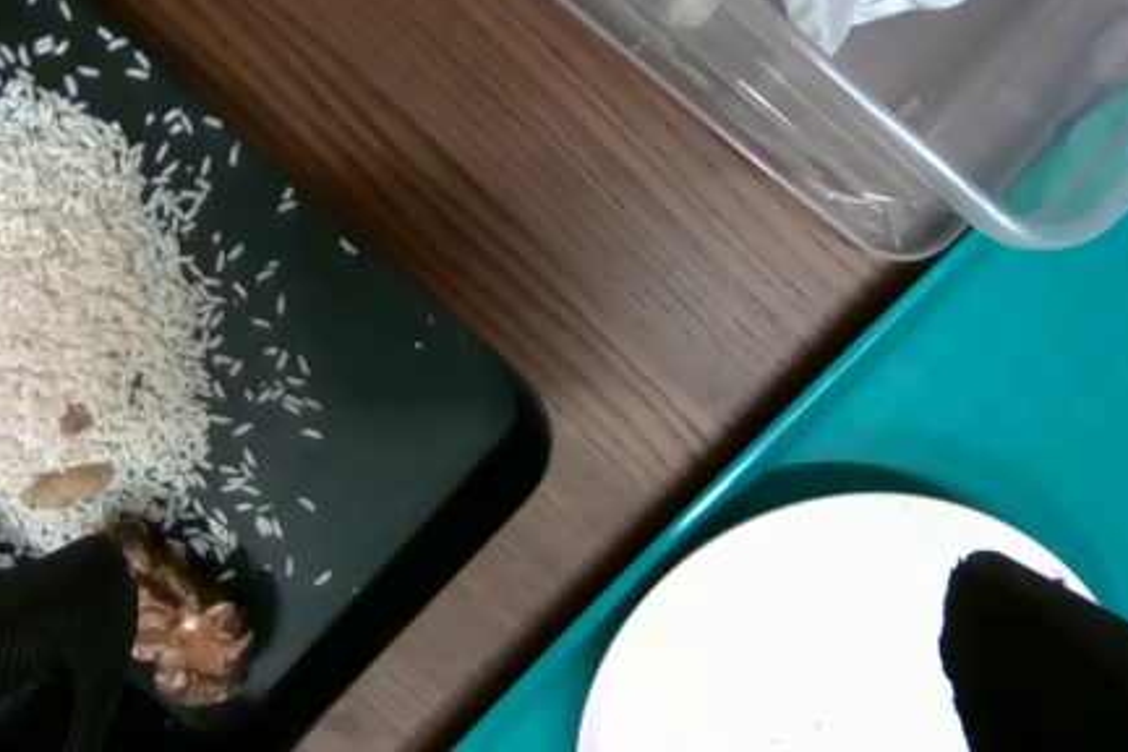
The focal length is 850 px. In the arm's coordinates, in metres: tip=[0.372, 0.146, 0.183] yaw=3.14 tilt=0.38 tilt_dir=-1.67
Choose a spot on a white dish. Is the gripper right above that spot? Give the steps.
White dish: at (776, 648)
Spot straight below the gripper: (518, 341)
Gap right in the image ≈ 0.090 m
Gap up in the image ≈ -0.107 m
Image right, in the arm's axes = (cos(yaw), sin(yaw)) = (cos(3.14), sin(3.14)) = (-1.000, 0.002)
Image up, in the arm's axes = (-sin(yaw), cos(yaw)) = (-0.002, -1.000)
Move = gap right · image right + gap up · image up = 0.090 · (-1.000, 0.002) + (-0.107) · (-0.002, -1.000) = (-0.090, 0.107) m
New position = tip + move = (0.372, 0.146) + (-0.090, 0.107) = (0.282, 0.253) m
Length of the move = √((-0.090)² + 0.107²) = 0.140 m
Lined up (within 0.02 m)? 0.140 ≥ 0.02, so no
